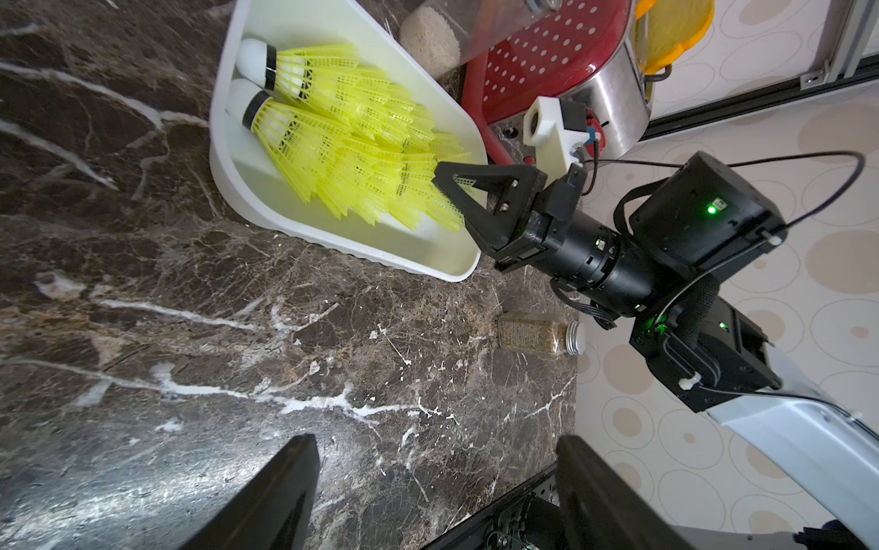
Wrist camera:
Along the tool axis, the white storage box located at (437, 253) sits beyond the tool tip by 10.4 inches.
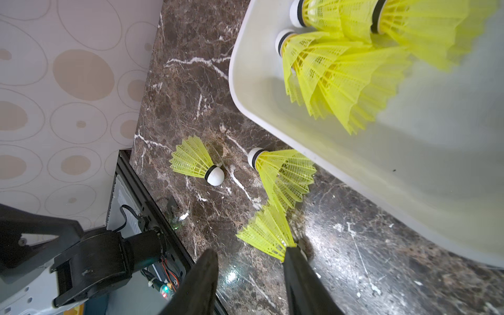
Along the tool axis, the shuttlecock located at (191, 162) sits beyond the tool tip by 6.6 inches.
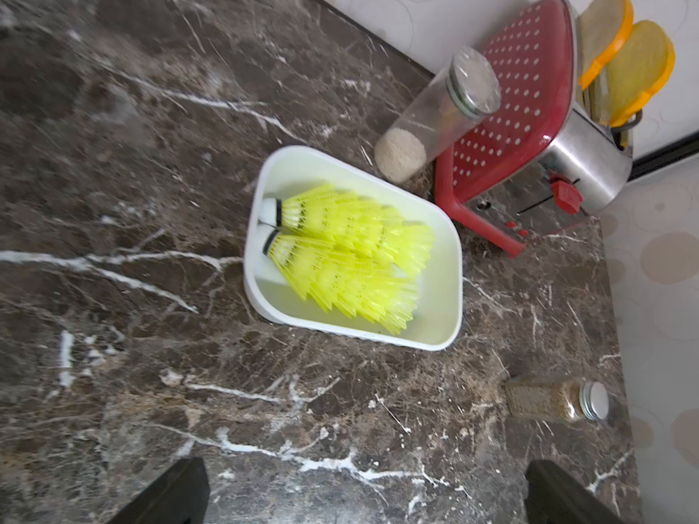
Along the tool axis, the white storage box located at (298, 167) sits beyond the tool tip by 11.0 inches.
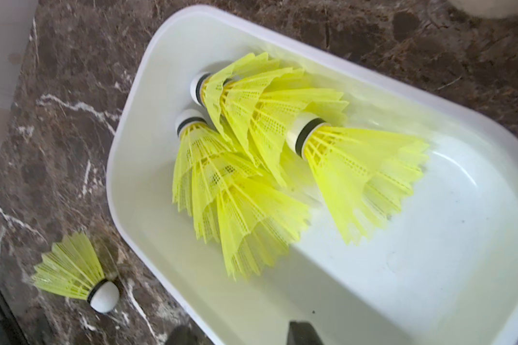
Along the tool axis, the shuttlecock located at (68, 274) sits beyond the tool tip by 6.8 inches.
